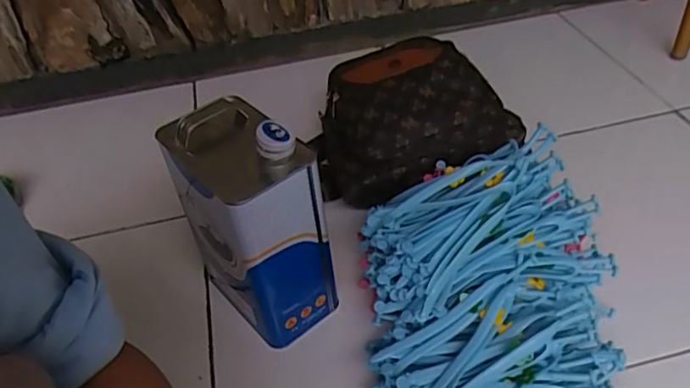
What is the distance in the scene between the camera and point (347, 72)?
82.2cm

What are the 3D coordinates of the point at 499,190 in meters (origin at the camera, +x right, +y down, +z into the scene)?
(0.159, -0.004, 0.573)

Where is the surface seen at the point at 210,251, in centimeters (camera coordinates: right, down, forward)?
(-15.5, 6.6, 64.1)

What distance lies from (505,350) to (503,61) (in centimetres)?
73.2

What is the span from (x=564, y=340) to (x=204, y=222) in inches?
14.90

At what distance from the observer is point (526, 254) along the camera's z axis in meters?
0.574

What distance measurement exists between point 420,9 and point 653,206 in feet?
1.814

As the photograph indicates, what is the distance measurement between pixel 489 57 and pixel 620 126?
0.320 metres

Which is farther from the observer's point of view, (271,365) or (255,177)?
(271,365)

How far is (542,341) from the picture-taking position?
518mm

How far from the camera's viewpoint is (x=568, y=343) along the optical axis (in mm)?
521

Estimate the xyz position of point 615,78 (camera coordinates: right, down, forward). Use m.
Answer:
(0.519, -0.222, 1.067)

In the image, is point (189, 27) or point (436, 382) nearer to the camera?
point (436, 382)

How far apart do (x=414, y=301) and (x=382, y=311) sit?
40 millimetres

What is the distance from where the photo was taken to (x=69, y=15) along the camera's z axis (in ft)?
3.134

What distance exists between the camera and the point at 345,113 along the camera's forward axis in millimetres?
786

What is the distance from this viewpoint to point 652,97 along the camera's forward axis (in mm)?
1001

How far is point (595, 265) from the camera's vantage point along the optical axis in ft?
1.928

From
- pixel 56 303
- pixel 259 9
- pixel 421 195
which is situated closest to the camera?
pixel 56 303

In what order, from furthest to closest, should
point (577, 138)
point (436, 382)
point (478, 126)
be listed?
point (577, 138) > point (478, 126) > point (436, 382)

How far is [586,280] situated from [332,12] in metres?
0.707

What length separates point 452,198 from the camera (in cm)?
59.3

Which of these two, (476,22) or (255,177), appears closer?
(255,177)
